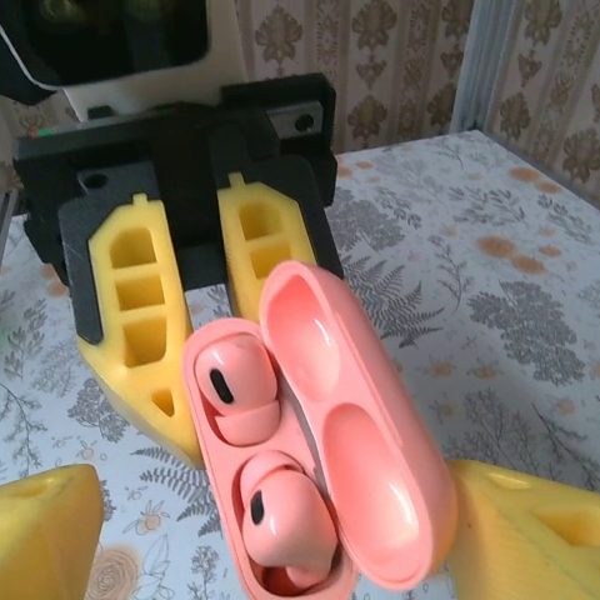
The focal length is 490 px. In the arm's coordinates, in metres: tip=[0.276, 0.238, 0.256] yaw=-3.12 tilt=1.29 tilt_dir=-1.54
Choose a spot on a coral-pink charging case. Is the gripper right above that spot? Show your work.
Coral-pink charging case: at (376, 463)
Spot straight below the gripper: (268, 485)
Offset right in the picture: about 0.019 m
Offset up in the picture: about -0.003 m
Picture right, in the arm's axes = (cos(yaw), sin(yaw)) = (cos(-3.12), sin(-3.12)) = (-1.000, -0.022)
Picture up, in the arm's axes = (-sin(yaw), cos(yaw)) = (0.022, -1.000)
Move = offset right * picture right + offset up * picture up = 0.019 * (-1.000, -0.022) + (-0.003) * (0.022, -1.000) = (-0.019, 0.003) m
Target = tip + move = (0.276, 0.238) + (-0.019, 0.003) = (0.257, 0.241) m
Length of the move = sqrt((-0.019)^2 + 0.003^2) = 0.019 m
Lined up (within 0.02 m)? 0.019 < 0.02, so yes
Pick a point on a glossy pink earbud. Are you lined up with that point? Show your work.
Glossy pink earbud: at (288, 524)
Spot straight below the gripper: (268, 485)
Offset right in the picture: about 0.004 m
Offset up in the picture: about -0.013 m
Picture right, in the arm's axes = (cos(yaw), sin(yaw)) = (cos(-3.12), sin(-3.12)) = (-1.000, -0.022)
Picture up, in the arm's axes = (-sin(yaw), cos(yaw)) = (0.022, -1.000)
Move = offset right * picture right + offset up * picture up = 0.004 * (-1.000, -0.022) + (-0.013) * (0.022, -1.000) = (-0.004, 0.013) m
Target = tip + move = (0.276, 0.238) + (-0.004, 0.013) = (0.272, 0.251) m
Length of the move = sqrt((-0.004)^2 + 0.013^2) = 0.014 m
Lined up (within 0.02 m)? 0.014 < 0.02, so yes
